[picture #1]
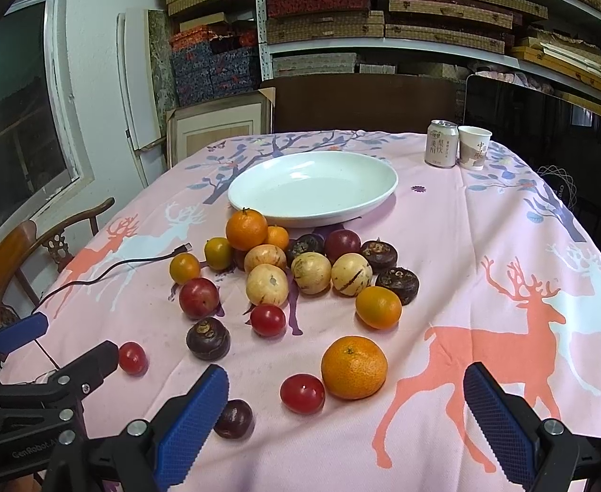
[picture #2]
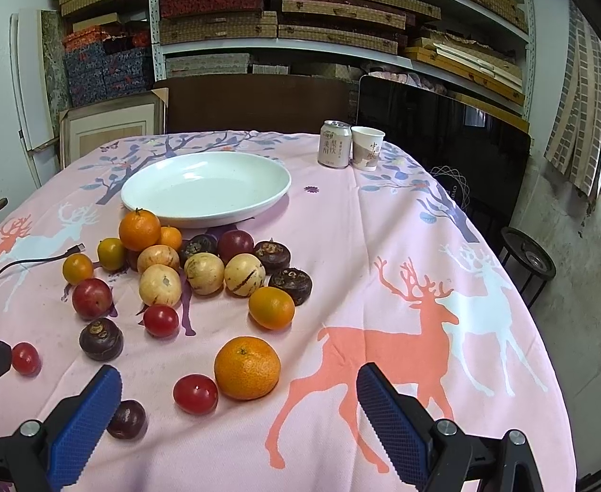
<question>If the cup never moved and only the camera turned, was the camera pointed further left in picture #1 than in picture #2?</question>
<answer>Yes</answer>
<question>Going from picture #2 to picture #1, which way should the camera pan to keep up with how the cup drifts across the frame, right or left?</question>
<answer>Right</answer>
